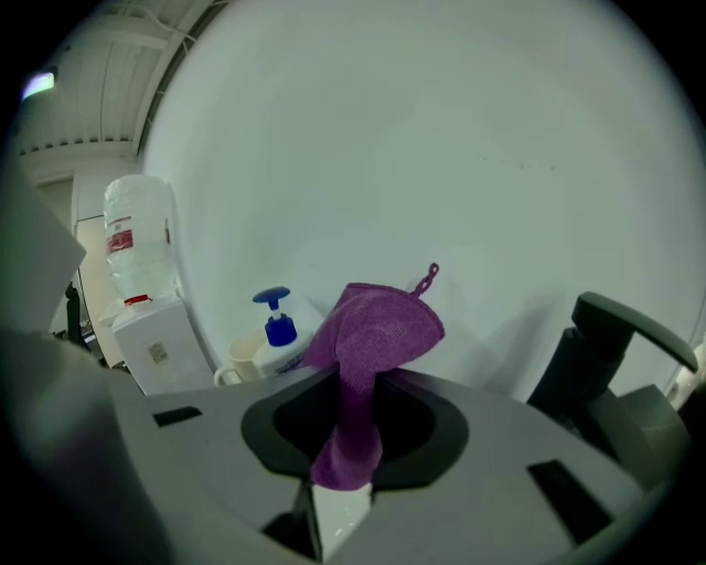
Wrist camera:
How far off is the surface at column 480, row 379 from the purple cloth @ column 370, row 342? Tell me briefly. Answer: I get 6.3 in.
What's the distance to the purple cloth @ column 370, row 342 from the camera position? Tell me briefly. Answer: It's roughly 3.8 in from the lens.
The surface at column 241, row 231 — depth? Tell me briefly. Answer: Somewhere near 8.9 in.
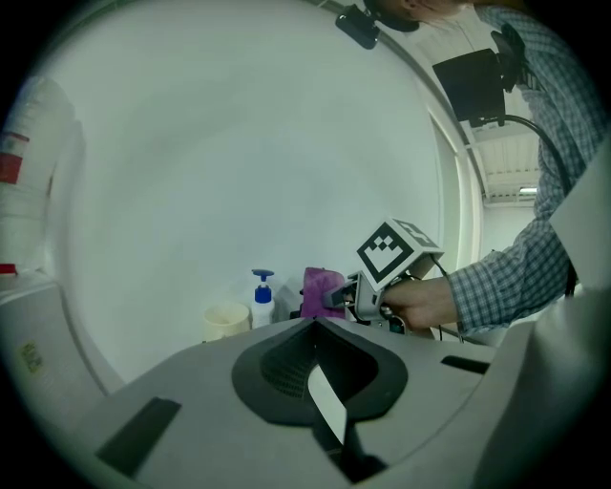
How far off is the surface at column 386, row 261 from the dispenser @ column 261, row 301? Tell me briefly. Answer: I get 8.2 in.
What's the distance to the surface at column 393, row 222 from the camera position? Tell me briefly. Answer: It's roughly 5.8 in from the lens.
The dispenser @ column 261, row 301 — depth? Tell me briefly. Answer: Somewhere near 9.4 in.
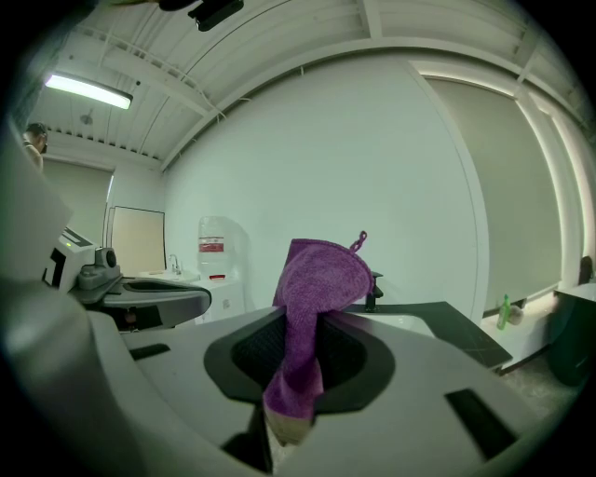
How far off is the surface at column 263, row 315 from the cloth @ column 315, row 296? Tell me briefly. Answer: I get 1.5 in.
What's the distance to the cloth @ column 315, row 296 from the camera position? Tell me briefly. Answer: It's roughly 3.8 in from the lens.
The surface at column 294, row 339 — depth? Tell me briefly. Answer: Somewhere near 3.6 in.
